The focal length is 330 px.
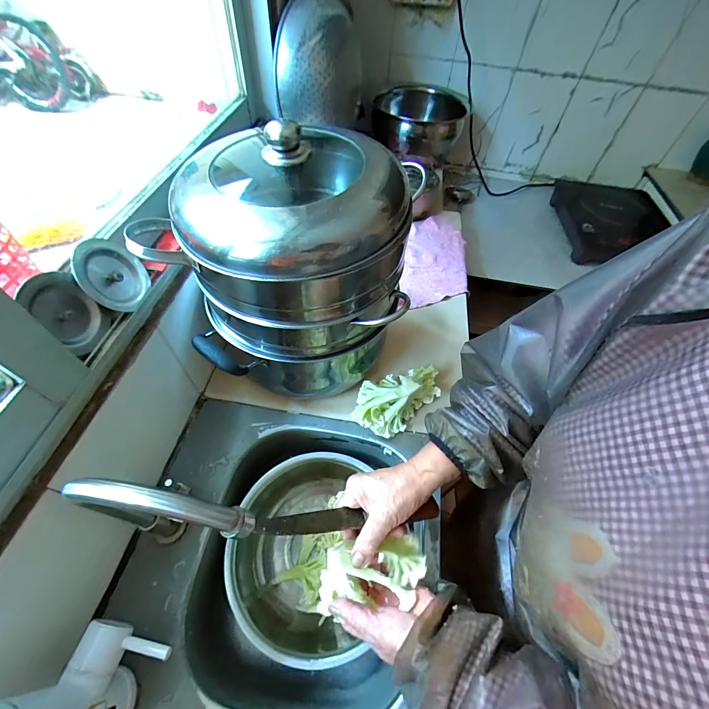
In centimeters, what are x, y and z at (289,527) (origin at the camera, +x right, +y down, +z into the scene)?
(-6.7, 17.7, 33.9)

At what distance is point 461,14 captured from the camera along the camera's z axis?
2.657 ft

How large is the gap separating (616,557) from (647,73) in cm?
129.2

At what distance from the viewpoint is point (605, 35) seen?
86.1 centimetres

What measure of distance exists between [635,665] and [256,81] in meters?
0.916

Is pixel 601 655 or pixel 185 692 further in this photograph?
pixel 185 692

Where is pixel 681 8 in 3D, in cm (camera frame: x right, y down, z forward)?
(79.4, -84.1, 80.1)

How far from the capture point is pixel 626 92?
3.084 ft

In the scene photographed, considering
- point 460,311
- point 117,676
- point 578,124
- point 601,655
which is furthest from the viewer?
point 578,124

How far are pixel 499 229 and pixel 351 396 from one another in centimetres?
81.8

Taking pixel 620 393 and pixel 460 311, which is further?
pixel 460 311

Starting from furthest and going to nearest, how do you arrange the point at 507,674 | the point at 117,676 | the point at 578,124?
the point at 578,124 > the point at 117,676 > the point at 507,674

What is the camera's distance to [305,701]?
423 millimetres

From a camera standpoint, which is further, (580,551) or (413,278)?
(413,278)

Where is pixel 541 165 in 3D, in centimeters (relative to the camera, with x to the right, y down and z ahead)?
(63.4, -64.2, 111.7)

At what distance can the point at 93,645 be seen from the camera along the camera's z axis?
1.043 feet

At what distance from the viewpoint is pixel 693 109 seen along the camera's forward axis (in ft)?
3.062

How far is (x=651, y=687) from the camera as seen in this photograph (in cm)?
18.1

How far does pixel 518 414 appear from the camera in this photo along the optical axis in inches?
14.24

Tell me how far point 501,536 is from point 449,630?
176mm

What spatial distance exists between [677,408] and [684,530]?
0.069 metres

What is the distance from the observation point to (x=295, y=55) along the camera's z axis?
62.5 centimetres

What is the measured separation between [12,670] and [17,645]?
0.069ft
